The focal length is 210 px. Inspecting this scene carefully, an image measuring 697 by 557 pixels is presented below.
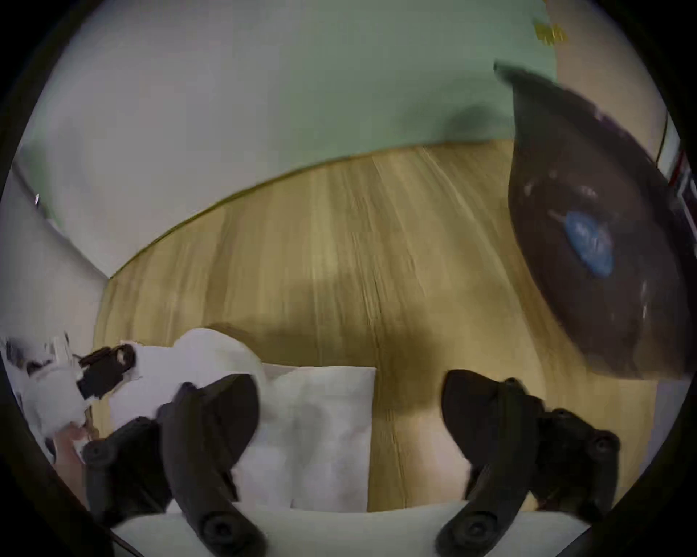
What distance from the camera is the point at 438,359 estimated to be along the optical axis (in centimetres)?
13.3

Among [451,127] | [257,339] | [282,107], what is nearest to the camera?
[257,339]

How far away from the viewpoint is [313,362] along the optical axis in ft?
0.495

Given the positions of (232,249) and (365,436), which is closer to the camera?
(365,436)

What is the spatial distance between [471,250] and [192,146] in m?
0.367

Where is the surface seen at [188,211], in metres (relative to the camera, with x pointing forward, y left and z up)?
(0.274, 0.276, 0.117)

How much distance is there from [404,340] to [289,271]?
12.1 cm

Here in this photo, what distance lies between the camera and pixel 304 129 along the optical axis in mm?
220

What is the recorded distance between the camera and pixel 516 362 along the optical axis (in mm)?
116

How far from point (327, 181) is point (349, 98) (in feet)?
0.383

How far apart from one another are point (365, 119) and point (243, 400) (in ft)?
1.019

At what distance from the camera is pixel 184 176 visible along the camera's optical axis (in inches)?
8.83

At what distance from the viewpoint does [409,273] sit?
168mm

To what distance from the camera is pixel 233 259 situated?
0.218m

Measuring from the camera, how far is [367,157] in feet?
0.837

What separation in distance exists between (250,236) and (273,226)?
3.3cm

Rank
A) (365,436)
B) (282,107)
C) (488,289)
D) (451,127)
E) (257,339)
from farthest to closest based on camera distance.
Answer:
1. (451,127)
2. (282,107)
3. (257,339)
4. (488,289)
5. (365,436)

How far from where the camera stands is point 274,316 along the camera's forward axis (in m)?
0.175

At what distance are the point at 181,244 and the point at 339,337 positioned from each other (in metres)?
0.307

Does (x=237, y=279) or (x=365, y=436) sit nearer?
(x=365, y=436)

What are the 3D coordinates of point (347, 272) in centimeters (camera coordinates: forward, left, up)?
(18.0, 0.1, 0.5)

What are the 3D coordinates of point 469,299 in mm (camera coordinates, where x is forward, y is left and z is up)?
(147, -97, -16)

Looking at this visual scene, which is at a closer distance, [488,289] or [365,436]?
[365,436]
